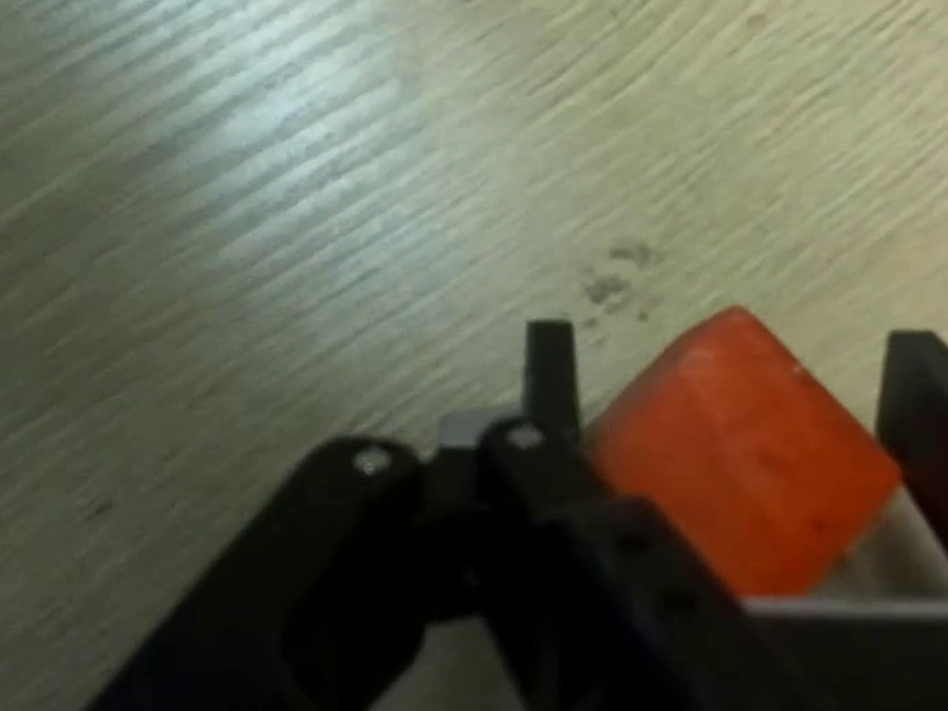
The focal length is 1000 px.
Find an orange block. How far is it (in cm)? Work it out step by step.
Position in the image: (731, 442)
Edges: (651, 368), (839, 557)
Size in pixels = sqrt((839 - 651)^2 + (557 - 368)^2) = 267 px
Real size: about 4.2 cm
Depth = focal length * real size / size in pixels = 1000 * 4.2 / 267 = 15.7 cm
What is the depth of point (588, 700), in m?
0.087
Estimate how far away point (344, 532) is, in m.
0.104
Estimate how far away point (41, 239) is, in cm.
20.8
